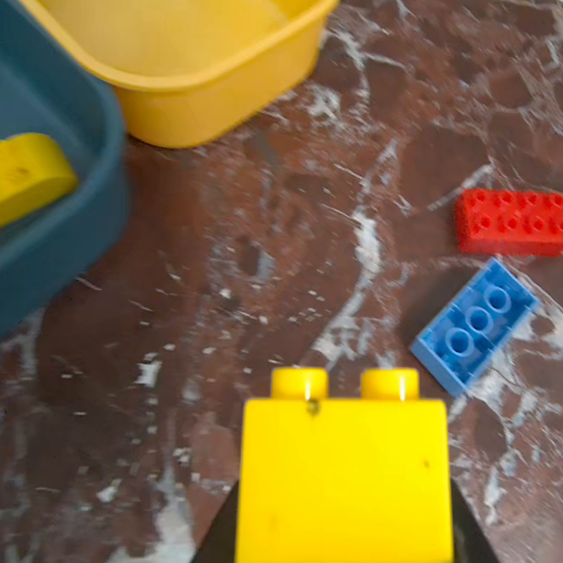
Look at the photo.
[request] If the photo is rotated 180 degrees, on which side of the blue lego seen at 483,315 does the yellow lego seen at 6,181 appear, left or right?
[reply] right
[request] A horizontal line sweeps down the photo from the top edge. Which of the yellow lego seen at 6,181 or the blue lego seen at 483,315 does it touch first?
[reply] the yellow lego
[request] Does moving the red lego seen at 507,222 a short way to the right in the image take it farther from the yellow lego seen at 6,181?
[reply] yes
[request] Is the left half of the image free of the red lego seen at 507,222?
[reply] yes
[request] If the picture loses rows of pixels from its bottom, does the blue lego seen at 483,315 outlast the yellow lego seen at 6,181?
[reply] no
